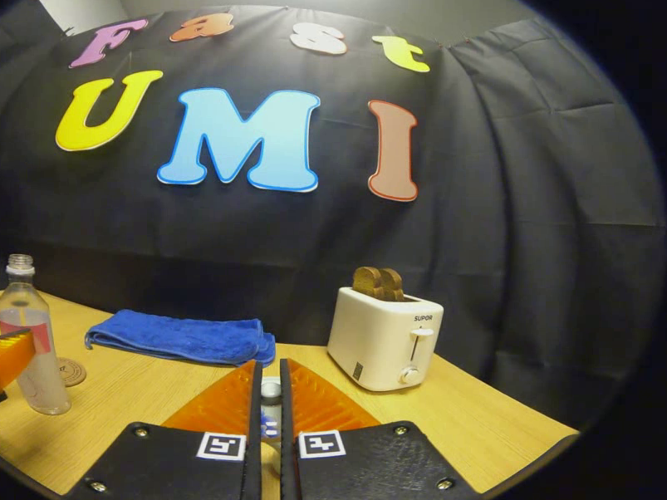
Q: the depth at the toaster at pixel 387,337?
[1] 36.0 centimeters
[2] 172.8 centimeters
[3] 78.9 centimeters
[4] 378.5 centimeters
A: [1] 36.0 centimeters
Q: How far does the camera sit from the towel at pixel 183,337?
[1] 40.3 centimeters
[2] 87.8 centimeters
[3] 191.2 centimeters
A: [1] 40.3 centimeters
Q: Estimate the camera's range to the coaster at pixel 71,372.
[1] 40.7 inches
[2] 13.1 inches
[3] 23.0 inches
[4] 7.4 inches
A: [4] 7.4 inches
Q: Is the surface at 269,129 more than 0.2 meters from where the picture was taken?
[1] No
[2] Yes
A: [2] Yes
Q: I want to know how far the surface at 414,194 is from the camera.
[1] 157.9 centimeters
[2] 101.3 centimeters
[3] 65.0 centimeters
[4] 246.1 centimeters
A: [3] 65.0 centimeters
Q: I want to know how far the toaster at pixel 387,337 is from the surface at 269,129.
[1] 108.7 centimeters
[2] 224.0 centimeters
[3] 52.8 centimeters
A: [3] 52.8 centimeters
